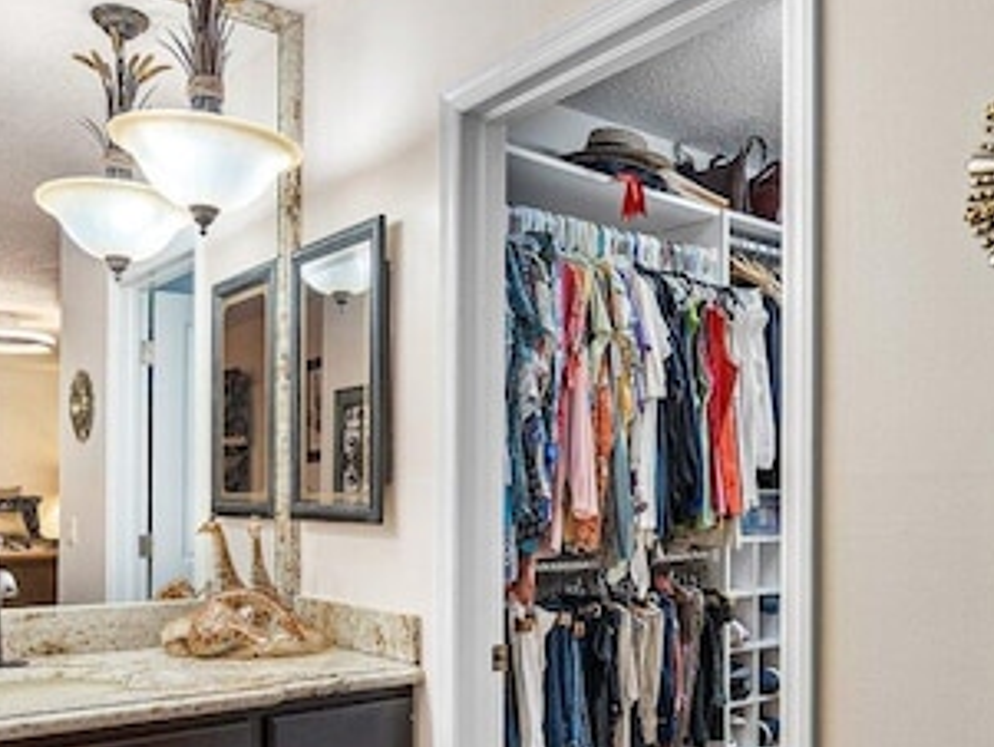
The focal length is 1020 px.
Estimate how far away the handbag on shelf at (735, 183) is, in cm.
343.0
